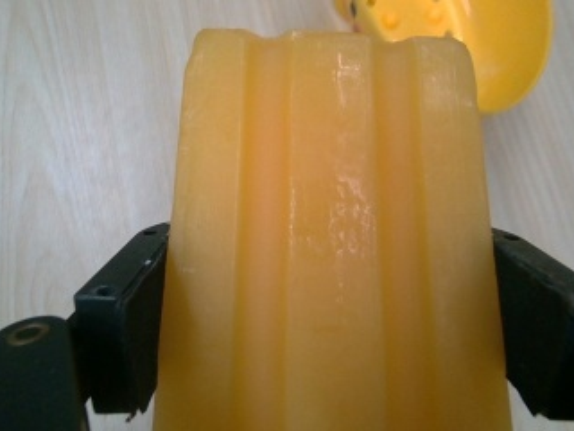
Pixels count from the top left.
The ribbed wall seen at x=327, y=243 is how far from the camera (cm)?
Answer: 8.1cm
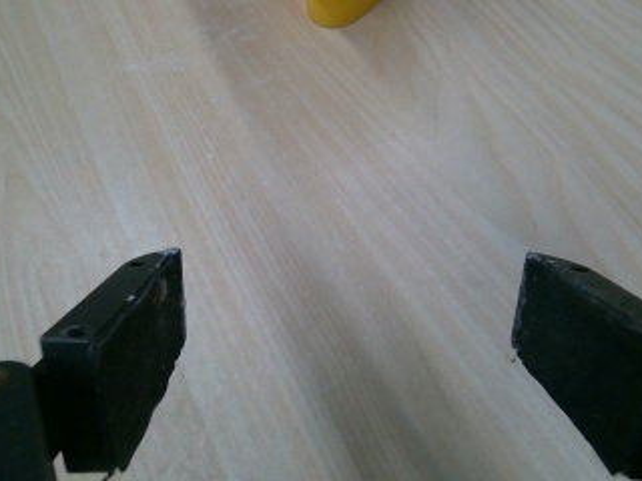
The spot at pixel x=53, y=219 is how far from the camera (cm)?
Answer: 18.2cm
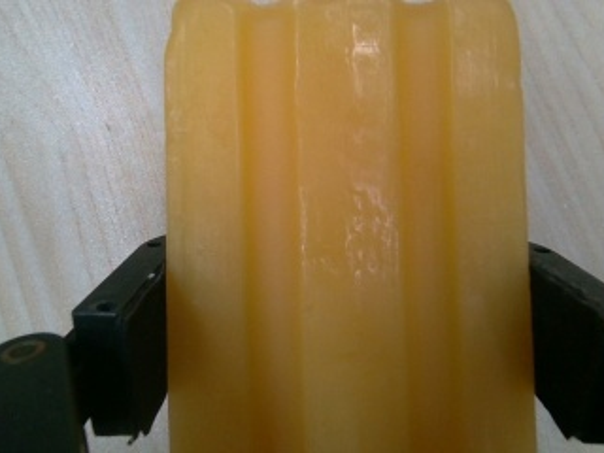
The block seen at x=344, y=234 is how far from the camera (cm)?
Answer: 7.4cm
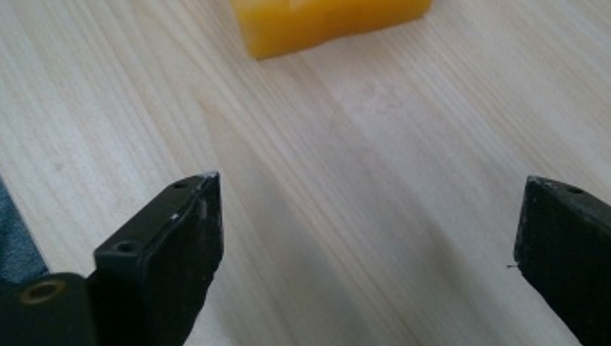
The spot at pixel x=260, y=235 is how far from the camera (cm)?
Answer: 12.9cm
